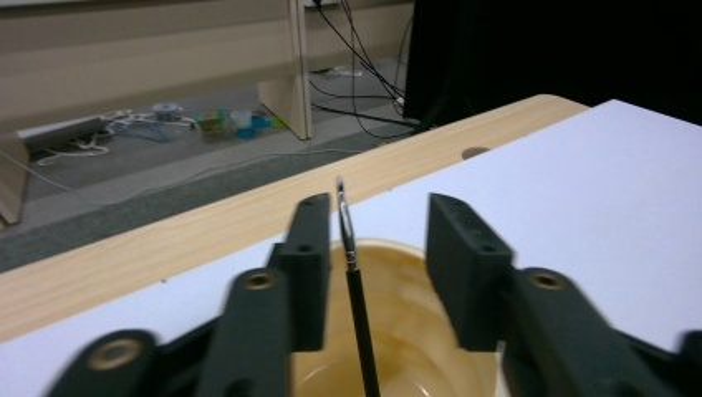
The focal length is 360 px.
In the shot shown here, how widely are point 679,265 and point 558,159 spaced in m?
0.153

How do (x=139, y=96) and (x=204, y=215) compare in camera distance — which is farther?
(x=139, y=96)

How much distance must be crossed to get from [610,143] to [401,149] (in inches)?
9.83

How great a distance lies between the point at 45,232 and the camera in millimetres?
1246

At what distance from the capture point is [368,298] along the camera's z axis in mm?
158

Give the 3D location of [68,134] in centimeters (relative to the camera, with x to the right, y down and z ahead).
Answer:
(-135.2, -30.7, 170.5)

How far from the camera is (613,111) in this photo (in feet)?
1.617

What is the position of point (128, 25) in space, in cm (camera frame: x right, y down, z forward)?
(-73.0, -56.8, 116.7)

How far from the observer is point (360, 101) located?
209.3 cm

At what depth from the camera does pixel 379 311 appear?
16.0 centimetres

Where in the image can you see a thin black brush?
(356, 305)

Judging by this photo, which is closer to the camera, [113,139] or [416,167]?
[416,167]

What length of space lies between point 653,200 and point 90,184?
69.53 inches

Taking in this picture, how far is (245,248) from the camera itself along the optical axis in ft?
0.956

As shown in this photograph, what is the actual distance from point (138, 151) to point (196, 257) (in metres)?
1.644

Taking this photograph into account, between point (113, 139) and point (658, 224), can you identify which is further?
point (113, 139)

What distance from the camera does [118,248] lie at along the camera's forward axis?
0.306 metres

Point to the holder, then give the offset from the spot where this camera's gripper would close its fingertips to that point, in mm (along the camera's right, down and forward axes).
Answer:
[414, 330], offset (19, 51, 46)

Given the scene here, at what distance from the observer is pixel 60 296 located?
0.877 feet
